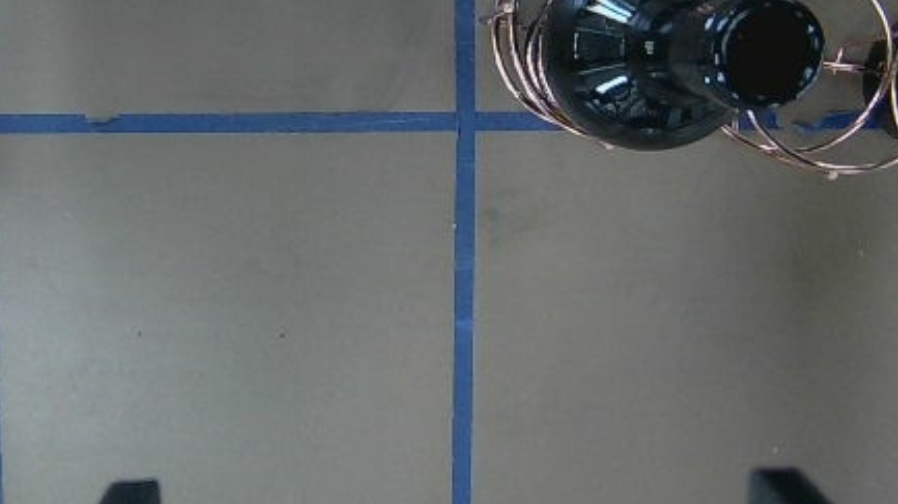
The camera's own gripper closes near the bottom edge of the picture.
- gripper advance needed to reach the bottle near (660, 46) (metres): 0.120
- gripper lateral delta to the bottle near (660, 46) (metres): 0.067 to the right
- TCP vertical move in camera frame for the bottle near (660, 46): up
